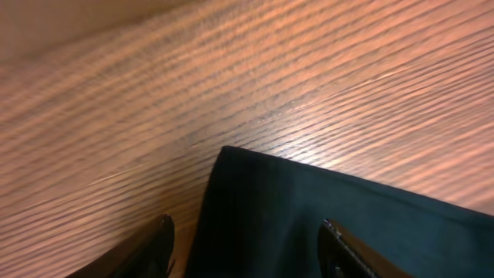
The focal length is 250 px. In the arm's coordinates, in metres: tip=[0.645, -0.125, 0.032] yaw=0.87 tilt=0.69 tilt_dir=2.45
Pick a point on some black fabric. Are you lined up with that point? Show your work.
Black fabric: pixel (272, 197)
Going straight down, the gripper lands at: (246, 222)
Gap right in the image ≈ 0.012 m
Gap up in the image ≈ 0.013 m
Image right, in the arm's axes = (cos(yaw), sin(yaw)) = (cos(0.87), sin(0.87)) = (0.645, 0.764)
Image up, in the arm's axes = (-sin(yaw), cos(yaw)) = (-0.764, 0.645)
Move = gap right × image right + gap up × image up = 0.012 × (0.645, 0.764) + 0.013 × (-0.764, 0.645) = (-0.002, 0.018) m
New position = tip + move = (0.645, -0.125) + (-0.002, 0.018) = (0.643, -0.107) m
Length of the move = √((-0.002)² + 0.018²) = 0.018 m
Lined up (within 0.02 m)? 0.018 < 0.02, so yes
